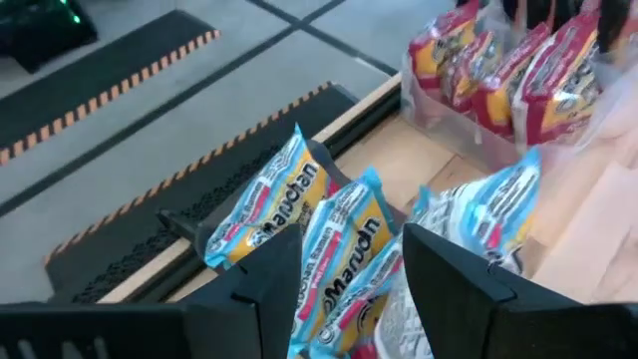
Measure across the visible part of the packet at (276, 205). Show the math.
Actual size ≈ 10.7 cm
Endpoints: (225, 267), (314, 160)
Apparent size = √((314 − 225)² + (267 − 160)²) = 139 px
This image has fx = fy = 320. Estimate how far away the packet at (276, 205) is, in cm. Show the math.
Depth = focal length × actual size ÷ apparent size = 320 × 10.7 ÷ 139 = 24.6 cm
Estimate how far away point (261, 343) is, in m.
0.061
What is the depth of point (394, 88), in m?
0.420
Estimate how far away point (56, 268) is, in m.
1.203
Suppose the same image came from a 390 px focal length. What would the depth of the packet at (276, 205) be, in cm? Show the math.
Depth = focal length × actual size ÷ apparent size = 390 × 10.7 ÷ 139 = 30.0 cm
